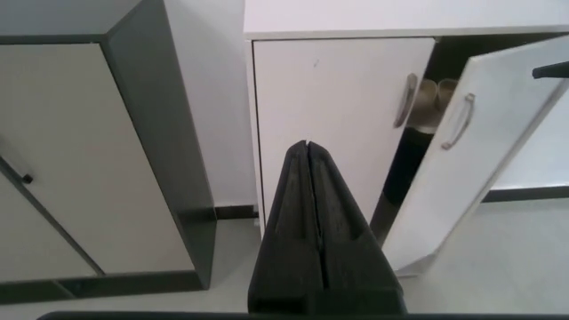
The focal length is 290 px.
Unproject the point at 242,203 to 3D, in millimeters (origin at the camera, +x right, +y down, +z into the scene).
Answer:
(-153, 147, 1078)

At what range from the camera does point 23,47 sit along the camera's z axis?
0.39 meters

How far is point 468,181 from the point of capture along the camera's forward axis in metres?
0.63

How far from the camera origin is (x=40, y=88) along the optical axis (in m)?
0.43

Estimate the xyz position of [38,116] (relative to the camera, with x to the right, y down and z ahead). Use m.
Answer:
(-0.394, -0.077, 0.462)

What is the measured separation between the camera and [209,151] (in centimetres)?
90.9

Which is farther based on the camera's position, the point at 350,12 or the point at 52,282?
the point at 52,282

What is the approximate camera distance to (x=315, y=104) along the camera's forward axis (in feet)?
1.60

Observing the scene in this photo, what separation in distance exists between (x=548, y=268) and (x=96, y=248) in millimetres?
1436

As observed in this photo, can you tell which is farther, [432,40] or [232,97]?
[232,97]

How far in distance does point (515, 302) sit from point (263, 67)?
109.8 centimetres

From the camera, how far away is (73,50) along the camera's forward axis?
401 millimetres

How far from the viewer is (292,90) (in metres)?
0.47

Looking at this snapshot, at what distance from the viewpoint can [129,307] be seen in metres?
0.88

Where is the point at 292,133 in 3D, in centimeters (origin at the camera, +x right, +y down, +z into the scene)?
(1.7, -5.4, 52.5)

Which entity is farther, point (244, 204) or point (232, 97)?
point (244, 204)

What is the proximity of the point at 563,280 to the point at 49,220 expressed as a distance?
5.039 ft

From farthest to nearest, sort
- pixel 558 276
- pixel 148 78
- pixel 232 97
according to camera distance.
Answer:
pixel 558 276
pixel 232 97
pixel 148 78

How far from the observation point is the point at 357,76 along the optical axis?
459 mm

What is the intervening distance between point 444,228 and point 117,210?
809 millimetres

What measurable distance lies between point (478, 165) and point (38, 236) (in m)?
0.99

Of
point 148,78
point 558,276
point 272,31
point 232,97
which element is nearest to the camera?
point 272,31

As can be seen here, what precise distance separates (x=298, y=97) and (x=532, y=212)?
122.1 cm
